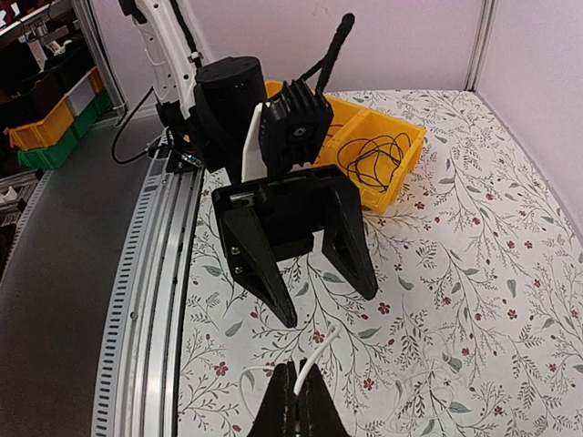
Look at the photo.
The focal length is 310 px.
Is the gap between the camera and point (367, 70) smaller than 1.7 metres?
yes
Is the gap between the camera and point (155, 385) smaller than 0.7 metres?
yes
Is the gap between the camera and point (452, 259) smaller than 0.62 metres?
yes
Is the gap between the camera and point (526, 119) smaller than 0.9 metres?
yes
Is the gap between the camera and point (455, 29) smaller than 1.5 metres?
yes
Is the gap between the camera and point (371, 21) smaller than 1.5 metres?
yes
